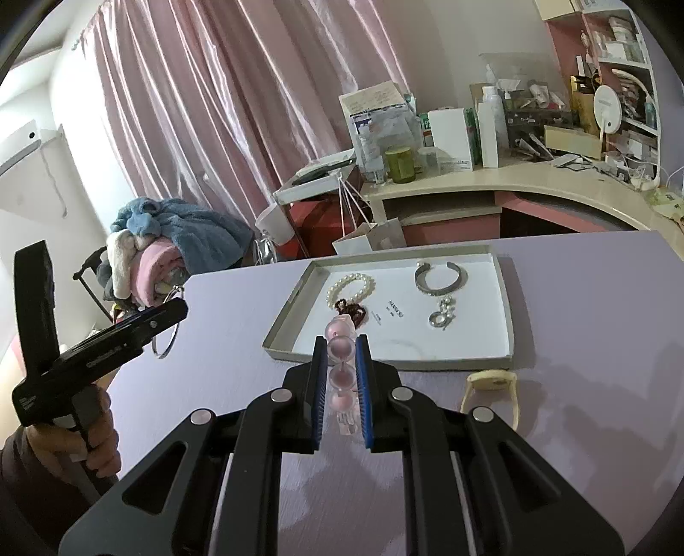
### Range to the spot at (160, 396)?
Looks like 34.2 cm.

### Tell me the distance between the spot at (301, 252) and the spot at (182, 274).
It's about 55.0 cm.

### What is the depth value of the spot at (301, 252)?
That's 86.5 cm.

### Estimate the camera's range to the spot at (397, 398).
Roughly 7.1 cm.

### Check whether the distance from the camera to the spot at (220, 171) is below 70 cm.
no

